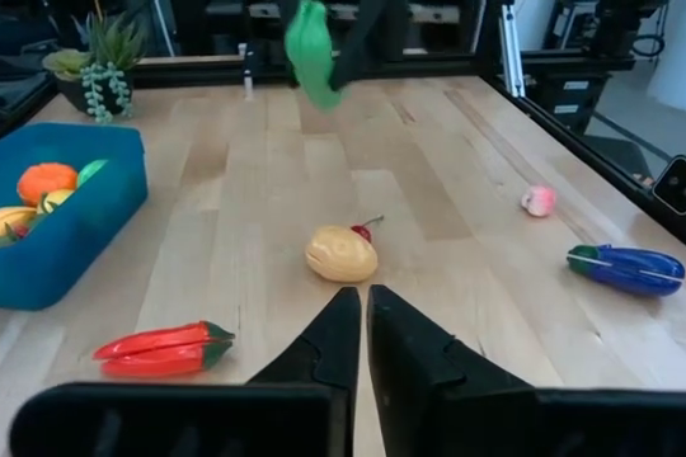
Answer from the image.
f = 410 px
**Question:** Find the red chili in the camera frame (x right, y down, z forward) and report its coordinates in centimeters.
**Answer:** [-9.9, 6.6, 24.8]

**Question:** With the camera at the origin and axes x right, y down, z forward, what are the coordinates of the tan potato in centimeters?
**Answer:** [1.2, 1.6, 30.9]

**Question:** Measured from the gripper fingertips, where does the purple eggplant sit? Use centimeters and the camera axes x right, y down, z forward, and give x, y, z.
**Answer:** [21.6, 0.6, 19.5]

